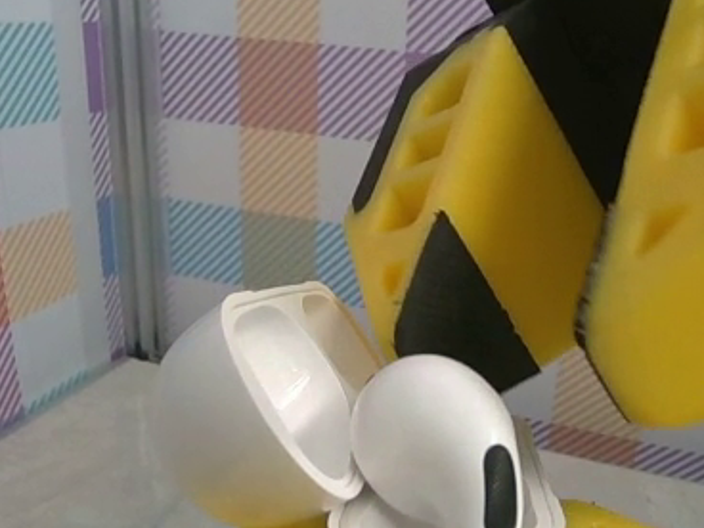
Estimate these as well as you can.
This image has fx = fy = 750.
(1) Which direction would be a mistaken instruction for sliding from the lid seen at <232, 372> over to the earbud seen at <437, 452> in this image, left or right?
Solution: Left
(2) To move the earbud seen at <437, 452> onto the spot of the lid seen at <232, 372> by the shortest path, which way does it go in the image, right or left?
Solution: Left
